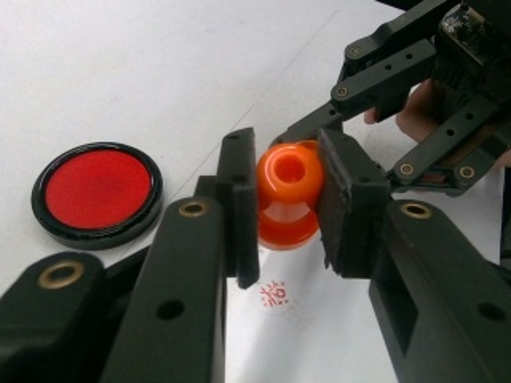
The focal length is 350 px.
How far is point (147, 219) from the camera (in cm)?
19.1
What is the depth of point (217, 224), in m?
0.074
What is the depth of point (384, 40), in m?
0.162
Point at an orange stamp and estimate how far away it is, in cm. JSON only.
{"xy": [288, 195], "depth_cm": 10.1}
